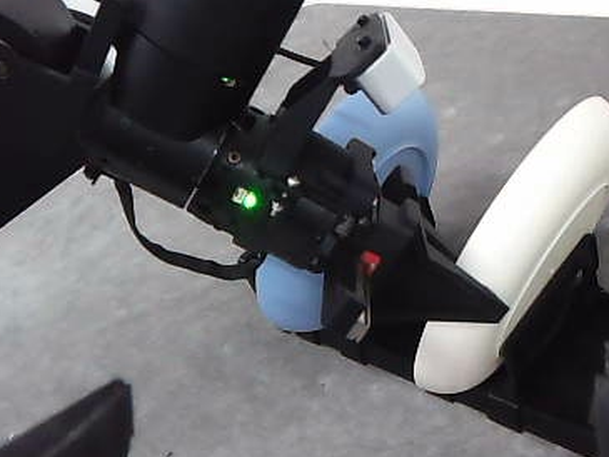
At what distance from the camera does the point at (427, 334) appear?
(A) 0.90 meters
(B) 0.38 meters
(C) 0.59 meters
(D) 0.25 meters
B
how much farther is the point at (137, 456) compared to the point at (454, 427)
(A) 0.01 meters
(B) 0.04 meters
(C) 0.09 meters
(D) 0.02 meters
C
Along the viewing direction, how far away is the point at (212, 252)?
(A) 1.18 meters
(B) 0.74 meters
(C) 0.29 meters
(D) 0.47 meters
B
